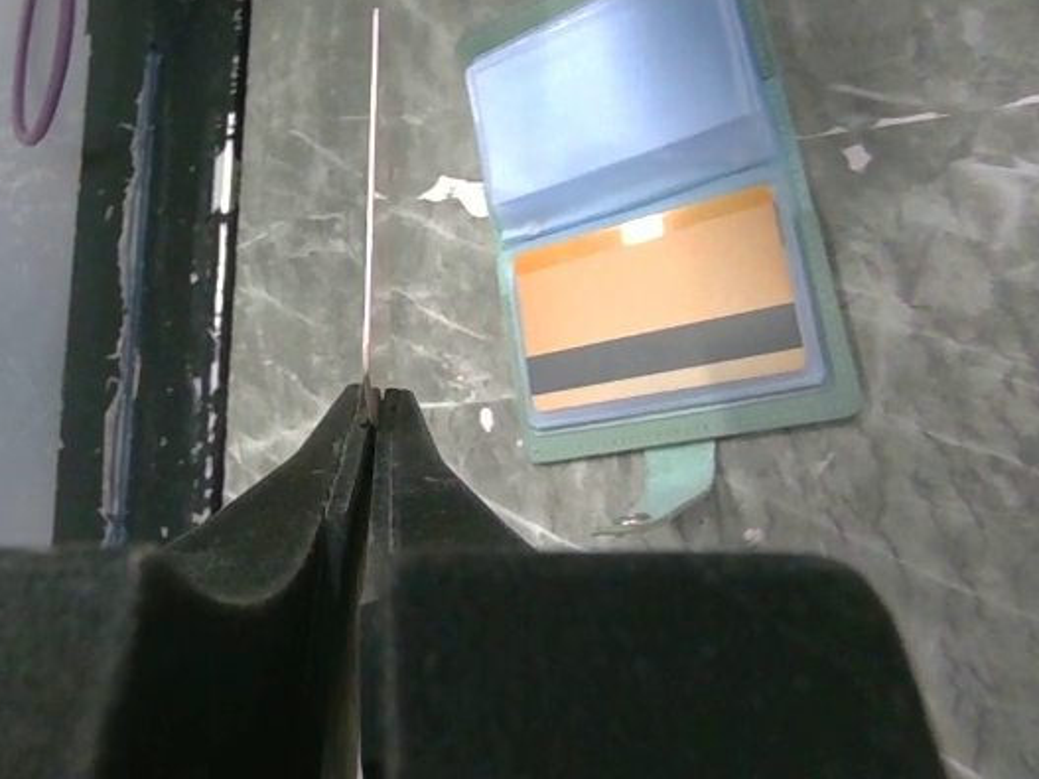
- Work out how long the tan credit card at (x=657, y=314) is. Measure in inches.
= 3.4
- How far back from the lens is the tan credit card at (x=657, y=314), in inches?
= 10.2
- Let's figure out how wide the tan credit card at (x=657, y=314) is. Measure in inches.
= 2.1
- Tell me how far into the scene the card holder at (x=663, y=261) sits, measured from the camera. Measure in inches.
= 10.3
